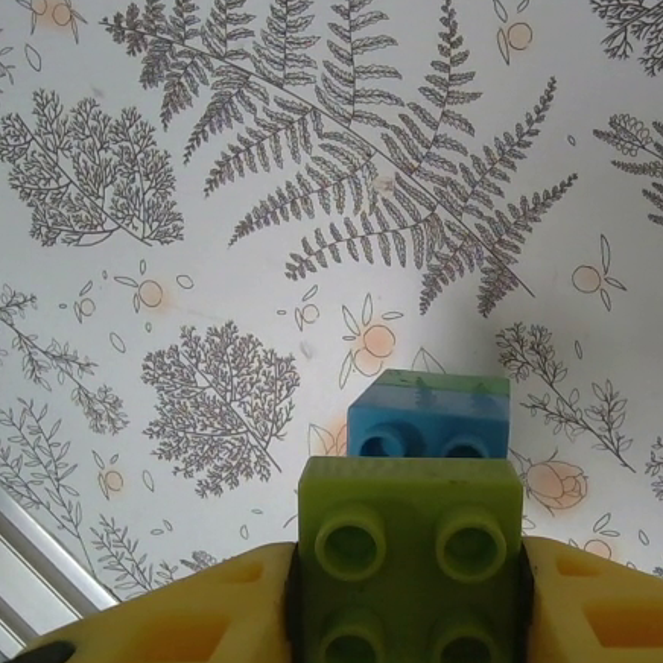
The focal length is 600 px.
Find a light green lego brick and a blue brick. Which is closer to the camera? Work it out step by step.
Light green lego brick: at (411, 542), depth ≈ 8.4 cm
Blue brick: at (417, 420), depth ≈ 11.4 cm
Depths: 8.4 < 11.4
Closer to the camera: light green lego brick
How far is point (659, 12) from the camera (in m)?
0.164
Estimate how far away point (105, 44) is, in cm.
19.4
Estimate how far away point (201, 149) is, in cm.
19.3
